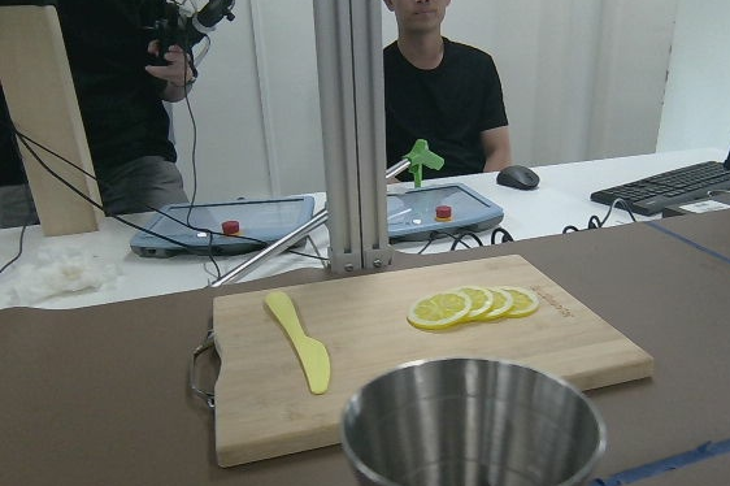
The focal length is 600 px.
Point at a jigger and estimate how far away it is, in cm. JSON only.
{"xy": [474, 454], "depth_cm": 14.5}
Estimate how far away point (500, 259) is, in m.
0.665
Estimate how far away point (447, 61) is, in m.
1.743
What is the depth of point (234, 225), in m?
1.001
